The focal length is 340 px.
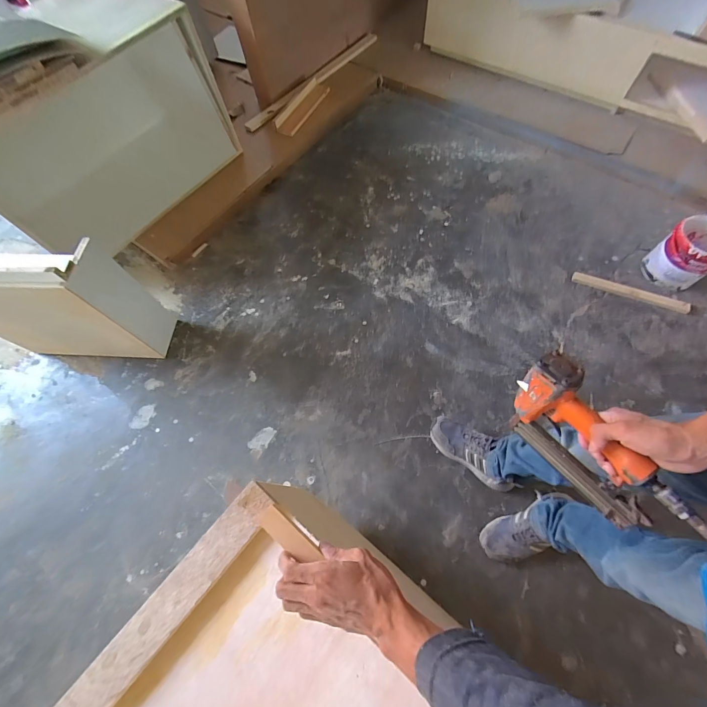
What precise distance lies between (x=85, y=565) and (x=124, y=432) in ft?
1.229

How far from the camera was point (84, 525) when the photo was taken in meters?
1.024

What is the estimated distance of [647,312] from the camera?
1.161 m

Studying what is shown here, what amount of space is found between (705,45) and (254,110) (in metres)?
1.820

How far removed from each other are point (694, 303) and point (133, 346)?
1921mm

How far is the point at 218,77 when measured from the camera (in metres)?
1.798

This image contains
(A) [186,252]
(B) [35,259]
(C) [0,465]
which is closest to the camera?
(B) [35,259]

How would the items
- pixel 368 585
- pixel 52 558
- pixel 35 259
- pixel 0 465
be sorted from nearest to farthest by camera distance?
1. pixel 368 585
2. pixel 35 259
3. pixel 52 558
4. pixel 0 465

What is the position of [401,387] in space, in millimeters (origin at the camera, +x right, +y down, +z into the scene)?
(164, 114, 1140)

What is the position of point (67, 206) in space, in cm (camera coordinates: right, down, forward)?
(-100.4, -51.7, 120.4)

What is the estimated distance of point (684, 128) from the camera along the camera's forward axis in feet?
4.189

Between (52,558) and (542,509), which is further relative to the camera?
(52,558)

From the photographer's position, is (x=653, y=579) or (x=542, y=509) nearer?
(x=653, y=579)

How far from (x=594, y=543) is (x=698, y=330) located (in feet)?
2.960

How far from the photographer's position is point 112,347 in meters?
1.168

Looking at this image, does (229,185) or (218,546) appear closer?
(218,546)

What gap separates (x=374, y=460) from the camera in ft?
3.419

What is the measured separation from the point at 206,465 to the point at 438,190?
4.578 ft

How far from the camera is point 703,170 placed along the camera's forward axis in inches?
50.36

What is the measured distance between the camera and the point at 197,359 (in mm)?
1227

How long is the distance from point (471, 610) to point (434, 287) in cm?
99.5

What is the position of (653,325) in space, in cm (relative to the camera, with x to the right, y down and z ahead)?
(101.8, -9.4, 114.3)

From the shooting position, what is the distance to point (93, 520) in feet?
3.372
